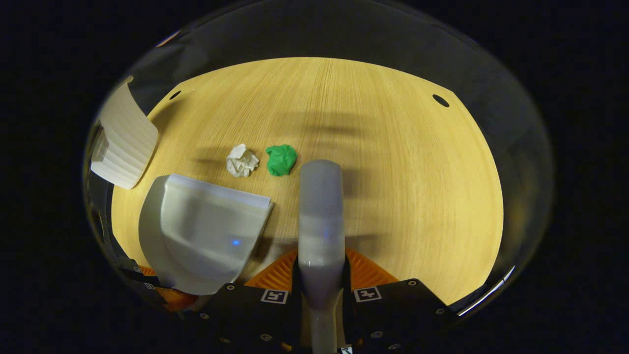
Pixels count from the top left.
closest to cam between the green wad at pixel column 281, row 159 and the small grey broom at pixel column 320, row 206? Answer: small grey broom
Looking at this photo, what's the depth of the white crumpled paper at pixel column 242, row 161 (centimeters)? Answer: 16.7
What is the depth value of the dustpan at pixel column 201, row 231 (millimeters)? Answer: 154
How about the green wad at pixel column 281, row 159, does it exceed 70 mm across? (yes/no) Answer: No.
